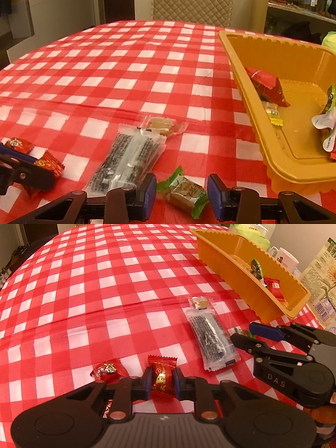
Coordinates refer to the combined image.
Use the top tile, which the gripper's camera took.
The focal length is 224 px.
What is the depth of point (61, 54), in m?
0.415
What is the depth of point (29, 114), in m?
0.250
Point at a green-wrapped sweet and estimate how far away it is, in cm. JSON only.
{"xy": [185, 192], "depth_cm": 16.6}
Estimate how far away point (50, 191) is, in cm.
17.1
